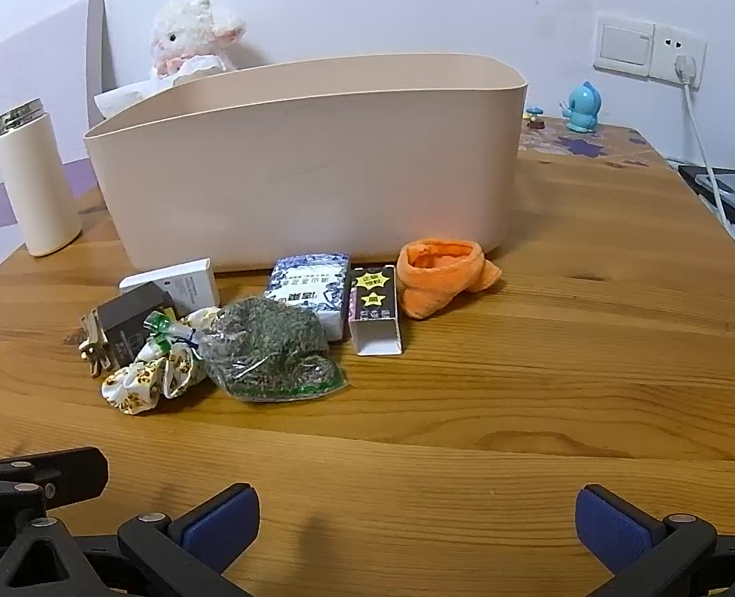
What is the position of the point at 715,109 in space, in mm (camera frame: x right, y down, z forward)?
(517, -320, 592)

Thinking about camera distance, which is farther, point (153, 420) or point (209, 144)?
point (209, 144)

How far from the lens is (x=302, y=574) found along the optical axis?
6.29 inches

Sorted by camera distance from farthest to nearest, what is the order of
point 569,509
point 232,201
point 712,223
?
point 712,223 → point 232,201 → point 569,509

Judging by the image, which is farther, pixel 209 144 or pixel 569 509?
pixel 209 144

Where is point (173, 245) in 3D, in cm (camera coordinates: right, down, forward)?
(-12.9, -3.8, 31.4)

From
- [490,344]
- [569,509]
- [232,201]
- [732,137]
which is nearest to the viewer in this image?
[569,509]

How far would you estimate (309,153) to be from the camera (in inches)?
10.53

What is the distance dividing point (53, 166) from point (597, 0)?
69.5 cm

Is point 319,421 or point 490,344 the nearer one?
point 319,421

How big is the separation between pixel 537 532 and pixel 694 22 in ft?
2.447

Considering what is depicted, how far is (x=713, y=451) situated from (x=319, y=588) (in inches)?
7.20

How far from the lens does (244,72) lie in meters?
0.424

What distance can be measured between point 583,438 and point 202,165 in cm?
25.0

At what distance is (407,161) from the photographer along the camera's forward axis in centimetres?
26.9

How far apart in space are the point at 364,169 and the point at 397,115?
0.120 ft

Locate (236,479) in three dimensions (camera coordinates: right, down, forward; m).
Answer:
(-0.057, 0.075, 0.197)

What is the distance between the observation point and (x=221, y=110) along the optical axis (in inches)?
9.93

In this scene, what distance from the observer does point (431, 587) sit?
0.150 m

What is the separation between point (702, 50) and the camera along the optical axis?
549 mm

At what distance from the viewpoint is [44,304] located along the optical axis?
348 millimetres

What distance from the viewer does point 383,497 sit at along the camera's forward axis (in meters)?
0.185

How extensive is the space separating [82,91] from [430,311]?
759 mm
